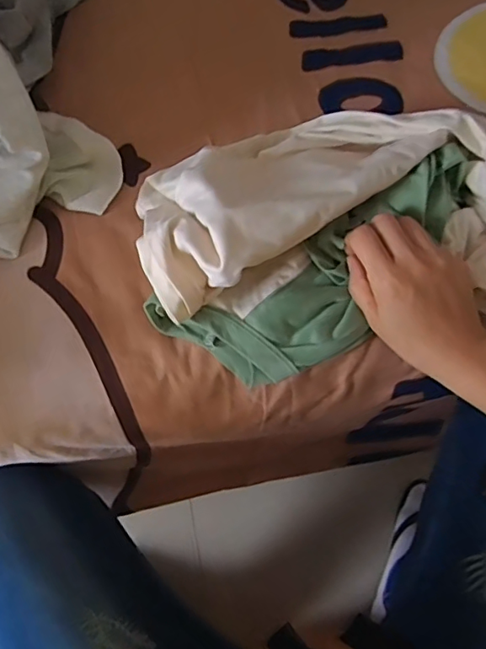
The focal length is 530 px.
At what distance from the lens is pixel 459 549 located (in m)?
0.499

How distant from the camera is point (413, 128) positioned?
0.441 metres

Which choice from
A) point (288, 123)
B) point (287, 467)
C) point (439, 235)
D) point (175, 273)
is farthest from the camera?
point (287, 467)

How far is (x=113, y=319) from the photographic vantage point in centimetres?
43.5

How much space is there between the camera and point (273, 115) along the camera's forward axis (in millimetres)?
514

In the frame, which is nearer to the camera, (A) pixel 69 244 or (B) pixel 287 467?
(A) pixel 69 244

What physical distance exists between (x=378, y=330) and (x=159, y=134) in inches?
10.99

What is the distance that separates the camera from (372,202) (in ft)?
1.430

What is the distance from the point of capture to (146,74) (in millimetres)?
547

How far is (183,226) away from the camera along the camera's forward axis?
0.383m

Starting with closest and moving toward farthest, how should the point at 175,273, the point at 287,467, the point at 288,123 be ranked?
the point at 175,273, the point at 288,123, the point at 287,467

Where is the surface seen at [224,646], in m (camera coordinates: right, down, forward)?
(-0.018, 0.300, 0.500)

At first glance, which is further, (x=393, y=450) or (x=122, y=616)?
(x=393, y=450)

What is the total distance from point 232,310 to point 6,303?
7.24 inches

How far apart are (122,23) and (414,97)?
32.3 cm

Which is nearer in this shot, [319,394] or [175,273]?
[175,273]

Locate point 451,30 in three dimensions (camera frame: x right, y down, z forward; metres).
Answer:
(0.221, -0.311, 0.566)

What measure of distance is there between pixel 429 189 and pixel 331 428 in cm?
27.9

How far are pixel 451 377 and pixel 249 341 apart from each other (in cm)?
15.4

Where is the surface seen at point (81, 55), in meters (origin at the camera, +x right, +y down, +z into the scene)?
(-0.170, -0.282, 0.551)

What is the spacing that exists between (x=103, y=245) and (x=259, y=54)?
26.7 cm

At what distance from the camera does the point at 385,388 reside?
1.598 feet

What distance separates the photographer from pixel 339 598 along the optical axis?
2.692 ft
